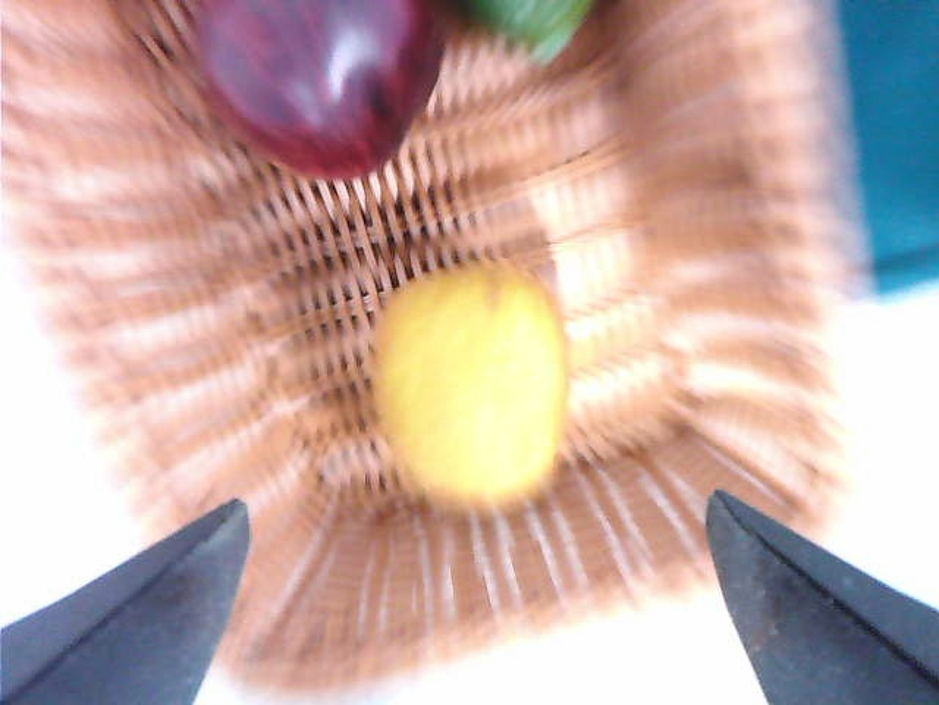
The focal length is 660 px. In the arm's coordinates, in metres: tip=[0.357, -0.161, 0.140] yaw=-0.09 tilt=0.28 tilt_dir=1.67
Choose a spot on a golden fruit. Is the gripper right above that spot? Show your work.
Golden fruit: pixel (470, 384)
Where the gripper would land: (496, 444)
Error right in the picture ≈ -0.008 m
Error up in the picture ≈ 0.016 m
Picture right, in the arm's axes = (cos(yaw), sin(yaw)) = (cos(-0.09), sin(-0.09)) = (0.996, -0.090)
Picture up, in the arm's axes = (-sin(yaw), cos(yaw)) = (0.090, 0.996)
Move = error right × picture right + error up × picture up = -0.008 × (0.996, -0.090) + 0.016 × (0.090, 0.996) = (-0.007, 0.017) m
New position = tip + move = (0.357, -0.161) + (-0.007, 0.017) = (0.350, -0.144) m
Length of the move = √((-0.007)² + 0.017²) = 0.018 m
Lined up (within 0.02 m)? 0.018 < 0.02, so yes
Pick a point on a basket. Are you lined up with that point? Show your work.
Basket: pixel (690, 295)
Where the gripper would land: (496, 444)
Error right in the picture ≈ 0.057 m
Error up in the picture ≈ 0.039 m
Picture right, in the arm's axes = (cos(yaw), sin(yaw)) = (cos(-0.09), sin(-0.09)) = (0.996, -0.090)
Picture up, in the arm's axes = (-sin(yaw), cos(yaw)) = (0.090, 0.996)
Move = error right × picture right + error up × picture up = 0.057 × (0.996, -0.090) + 0.039 × (0.090, 0.996) = (0.060, 0.034) m
New position = tip + move = (0.357, -0.161) + (0.060, 0.034) = (0.417, -0.127) m
Length of the move = √(0.060² + 0.034²) = 0.069 m
Lined up (within 0.02 m)? 0.069 ≥ 0.02, so no
